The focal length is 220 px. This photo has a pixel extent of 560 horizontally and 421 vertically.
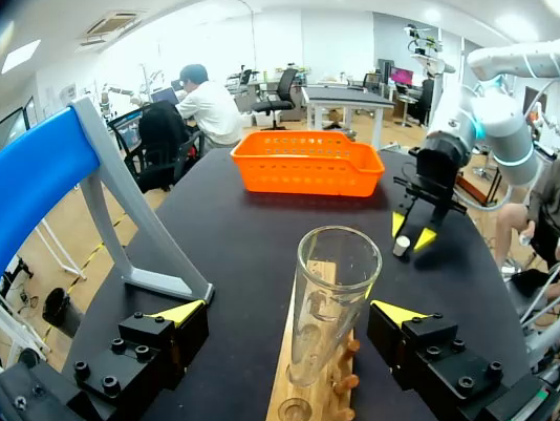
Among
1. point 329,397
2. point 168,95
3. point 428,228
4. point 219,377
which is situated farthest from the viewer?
point 168,95

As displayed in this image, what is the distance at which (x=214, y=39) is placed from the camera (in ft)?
13.054

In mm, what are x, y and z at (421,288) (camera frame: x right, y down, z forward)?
(196, 106, 251)

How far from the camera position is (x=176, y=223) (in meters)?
0.404

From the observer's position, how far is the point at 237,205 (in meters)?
0.434

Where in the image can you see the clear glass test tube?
(330, 296)

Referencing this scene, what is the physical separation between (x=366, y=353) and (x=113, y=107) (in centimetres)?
378.9

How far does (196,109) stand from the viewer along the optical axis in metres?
1.555

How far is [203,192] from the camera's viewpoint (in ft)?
1.591

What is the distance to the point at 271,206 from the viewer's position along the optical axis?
424mm

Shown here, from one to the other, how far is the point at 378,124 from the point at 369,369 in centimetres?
187.7

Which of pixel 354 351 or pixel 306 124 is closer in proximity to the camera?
pixel 354 351

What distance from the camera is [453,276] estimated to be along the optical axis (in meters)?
0.254

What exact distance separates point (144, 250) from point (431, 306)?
1.541 feet

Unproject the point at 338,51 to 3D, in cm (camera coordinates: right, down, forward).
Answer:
(124.8, -354.6, 391.2)

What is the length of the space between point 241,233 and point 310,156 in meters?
0.177

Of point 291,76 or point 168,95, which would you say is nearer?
point 168,95

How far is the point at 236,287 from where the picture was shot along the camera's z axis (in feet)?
0.935
